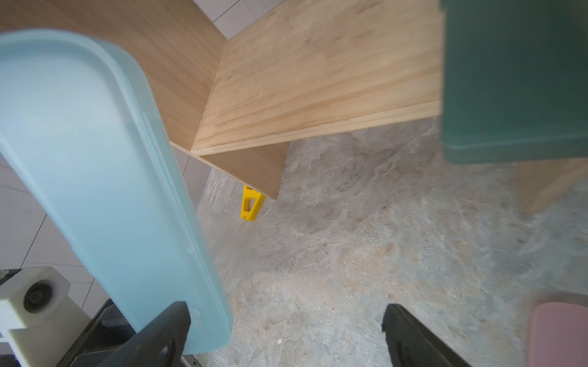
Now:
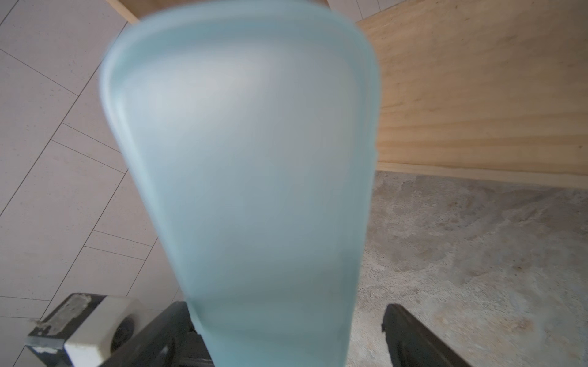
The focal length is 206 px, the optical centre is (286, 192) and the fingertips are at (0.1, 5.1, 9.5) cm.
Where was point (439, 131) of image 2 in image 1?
[273, 110]
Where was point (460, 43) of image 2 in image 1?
[287, 46]
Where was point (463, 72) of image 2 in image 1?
[287, 66]
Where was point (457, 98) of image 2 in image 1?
[284, 85]
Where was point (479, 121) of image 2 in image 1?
[294, 99]
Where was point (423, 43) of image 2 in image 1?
[270, 47]
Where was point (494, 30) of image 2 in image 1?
[302, 35]
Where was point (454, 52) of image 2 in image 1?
[284, 52]
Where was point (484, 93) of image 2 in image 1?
[296, 79]
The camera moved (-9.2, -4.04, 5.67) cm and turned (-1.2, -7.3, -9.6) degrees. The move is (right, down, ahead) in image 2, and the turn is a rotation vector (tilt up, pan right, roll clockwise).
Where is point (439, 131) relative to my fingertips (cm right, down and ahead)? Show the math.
In image 1: (273, 110)
Lens distortion: small
With the camera's turn undone = (273, 110) rotated by (1.2, 7.3, 9.6) degrees = (314, 106)
Parallax in x = 314 - 439 = -125 px
Pixels from centre = 314 - 286 = 28 px
Depth = (focal length * move right - pixels from centre * move ahead) / parallax = (206 * (-9.2) - 28 * 5.67) / (-125) = (-1895.2 - 158.76) / (-125) = -2053.96 / (-125) = 16.4 cm
Right of the camera: about 12.2 cm
Down from the camera: about -4.6 cm
From the fingertips = (right, down, depth) - fingertips = (12.2, -4.6, 16.4) - (0.1, 5.1, 9.5) = (12.1, -9.7, 6.9) cm
Between the fingers? no
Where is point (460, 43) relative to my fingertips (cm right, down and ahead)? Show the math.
In image 1: (287, 46)
Lens distortion: small
With the camera's turn undone = (287, 46) rotated by (1.2, 7.3, 9.6) degrees = (339, 41)
Parallax in x = 339 - 460 = -121 px
Pixels from centre = 339 - 286 = 53 px
Depth = (focal length * move right - pixels from centre * move ahead) / parallax = (206 * (-9.2) - 53 * 5.67) / (-121) = (-1895.2 - 300.51) / (-121) = -2195.71 / (-121) = 18.1 cm
Right of the camera: about 15.3 cm
Down from the camera: about -12.2 cm
From the fingertips = (right, down, depth) - fingertips = (15.3, -12.2, 18.1) - (0.1, 5.1, 9.5) = (15.2, -17.3, 8.6) cm
Between the fingers? no
